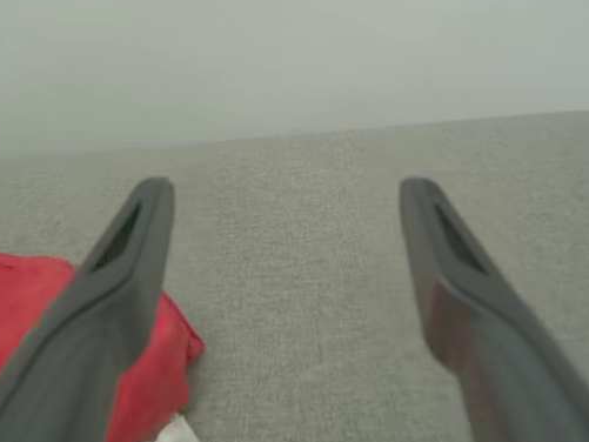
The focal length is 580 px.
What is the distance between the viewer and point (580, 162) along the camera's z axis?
15.11 inches

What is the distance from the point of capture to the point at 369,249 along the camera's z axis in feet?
1.028

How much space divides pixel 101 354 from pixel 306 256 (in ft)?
0.765

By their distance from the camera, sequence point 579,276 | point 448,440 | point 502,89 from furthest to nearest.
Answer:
point 502,89 > point 579,276 > point 448,440

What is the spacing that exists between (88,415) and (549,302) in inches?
9.90

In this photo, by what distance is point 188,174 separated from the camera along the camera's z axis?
403mm

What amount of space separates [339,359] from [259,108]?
432 mm

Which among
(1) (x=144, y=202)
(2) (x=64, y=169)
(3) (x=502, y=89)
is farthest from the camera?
(3) (x=502, y=89)

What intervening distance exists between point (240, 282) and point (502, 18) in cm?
45.4

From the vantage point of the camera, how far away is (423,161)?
0.396m

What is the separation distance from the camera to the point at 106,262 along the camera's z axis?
0.297 feet

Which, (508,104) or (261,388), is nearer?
(261,388)

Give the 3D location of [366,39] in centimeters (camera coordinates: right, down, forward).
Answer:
(7.7, -19.4, 59.9)

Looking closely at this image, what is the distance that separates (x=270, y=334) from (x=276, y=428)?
0.154 ft

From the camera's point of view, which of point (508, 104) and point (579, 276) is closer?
point (579, 276)

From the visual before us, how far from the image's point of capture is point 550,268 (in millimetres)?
298

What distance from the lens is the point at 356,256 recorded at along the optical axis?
0.309 meters

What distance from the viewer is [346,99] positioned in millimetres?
638

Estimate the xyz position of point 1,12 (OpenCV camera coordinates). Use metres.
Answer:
(-0.306, -0.218, 0.574)

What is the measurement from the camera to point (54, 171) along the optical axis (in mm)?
430

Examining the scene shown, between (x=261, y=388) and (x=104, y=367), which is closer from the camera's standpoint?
(x=104, y=367)

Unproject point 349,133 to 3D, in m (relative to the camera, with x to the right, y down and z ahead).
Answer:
(0.043, -0.069, 0.447)

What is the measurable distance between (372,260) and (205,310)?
0.090 meters
